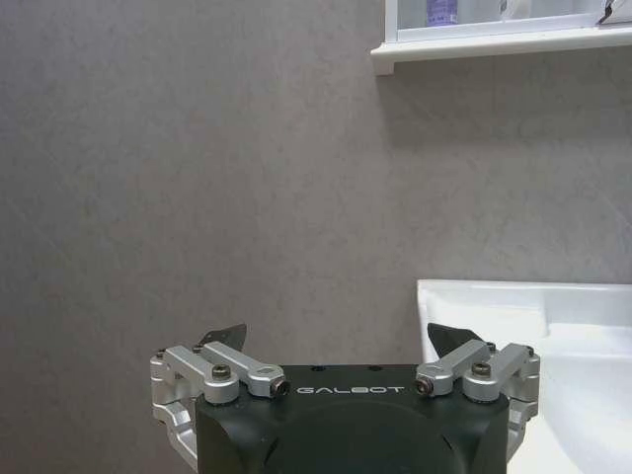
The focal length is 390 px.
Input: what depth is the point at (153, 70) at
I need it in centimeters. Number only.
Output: 21
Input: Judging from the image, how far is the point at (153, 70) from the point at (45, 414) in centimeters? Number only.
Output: 25
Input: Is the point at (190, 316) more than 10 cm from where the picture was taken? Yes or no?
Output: yes
